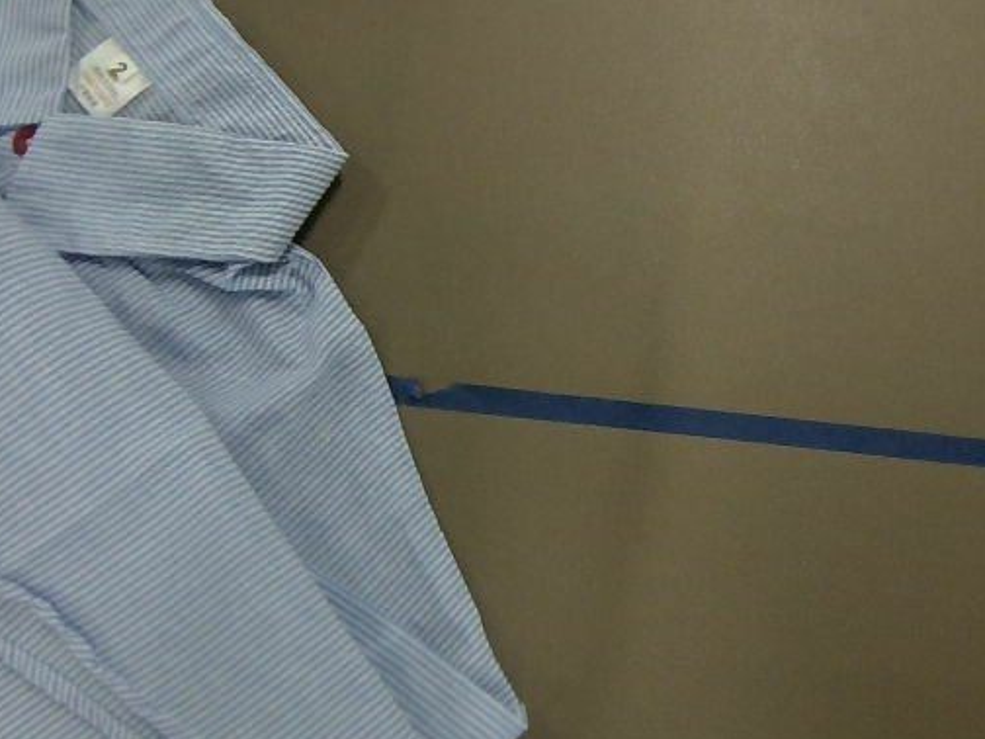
Operator: Width across the label at pixel (106,79), please. Reply in plain English.
Robot: To grasp the label at pixel (106,79), the gripper must open about 0.024 metres.
